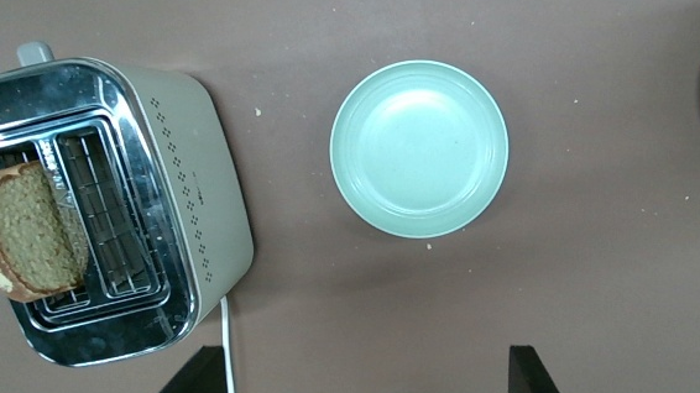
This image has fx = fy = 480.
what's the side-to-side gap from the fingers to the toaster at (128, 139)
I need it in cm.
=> Left: 20.1 cm
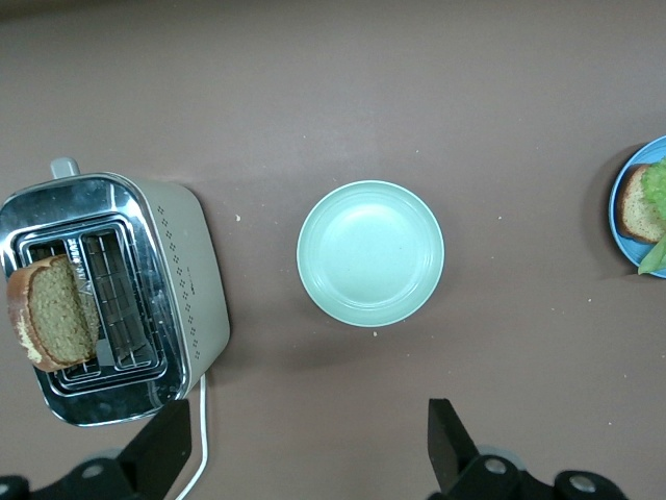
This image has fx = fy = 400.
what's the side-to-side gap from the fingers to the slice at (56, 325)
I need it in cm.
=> Left: 24.8 cm
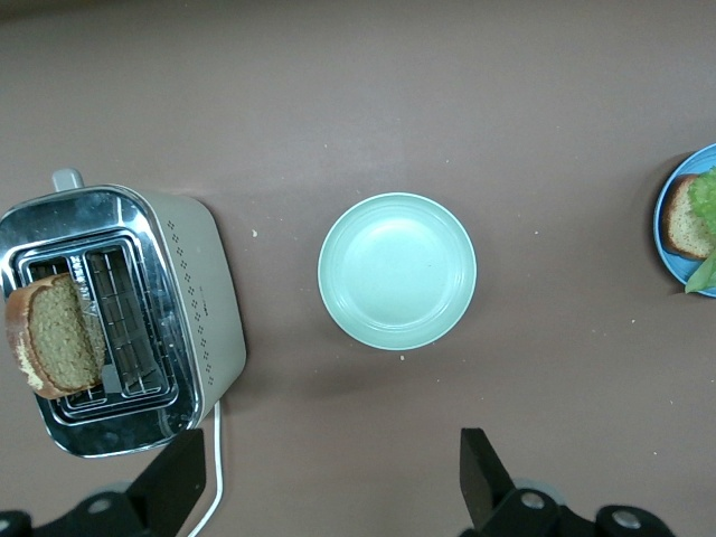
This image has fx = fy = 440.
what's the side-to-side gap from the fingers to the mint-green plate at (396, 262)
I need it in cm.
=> Right: 5.4 cm
